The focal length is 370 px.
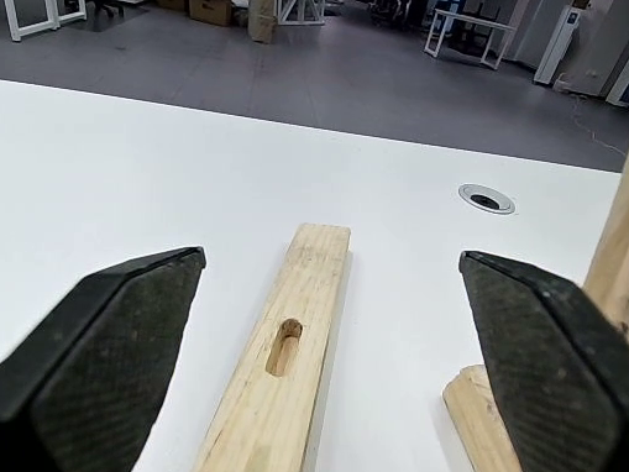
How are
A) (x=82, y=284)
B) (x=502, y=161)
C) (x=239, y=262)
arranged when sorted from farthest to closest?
(x=502, y=161)
(x=239, y=262)
(x=82, y=284)

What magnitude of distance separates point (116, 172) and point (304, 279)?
195 mm

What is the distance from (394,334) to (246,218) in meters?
0.142

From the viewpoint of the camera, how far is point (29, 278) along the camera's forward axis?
21.1 centimetres

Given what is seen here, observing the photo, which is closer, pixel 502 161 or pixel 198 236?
pixel 198 236

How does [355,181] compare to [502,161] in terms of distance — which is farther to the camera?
[502,161]

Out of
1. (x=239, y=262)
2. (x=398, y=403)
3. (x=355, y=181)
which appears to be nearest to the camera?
(x=398, y=403)

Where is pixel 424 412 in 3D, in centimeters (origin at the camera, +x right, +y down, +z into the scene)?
(5.4, 8.7, 17.9)

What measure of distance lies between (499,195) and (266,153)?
0.850 feet

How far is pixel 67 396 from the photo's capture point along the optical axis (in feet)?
0.180

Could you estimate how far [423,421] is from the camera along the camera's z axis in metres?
0.175

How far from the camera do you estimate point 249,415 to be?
0.483ft

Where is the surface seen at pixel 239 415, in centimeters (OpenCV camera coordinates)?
(-2.9, 7.0, 14.7)

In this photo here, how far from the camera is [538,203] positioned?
0.407 metres

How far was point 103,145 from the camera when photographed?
13.43 inches

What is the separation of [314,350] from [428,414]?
0.065 metres

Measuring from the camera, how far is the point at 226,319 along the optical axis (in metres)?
0.208

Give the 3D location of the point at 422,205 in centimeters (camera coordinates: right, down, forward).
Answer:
(10.4, -2.9, 35.3)

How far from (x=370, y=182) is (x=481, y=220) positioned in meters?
0.115

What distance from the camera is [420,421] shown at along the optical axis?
0.175m

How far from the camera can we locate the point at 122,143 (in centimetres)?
34.9

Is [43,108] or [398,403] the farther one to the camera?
[43,108]
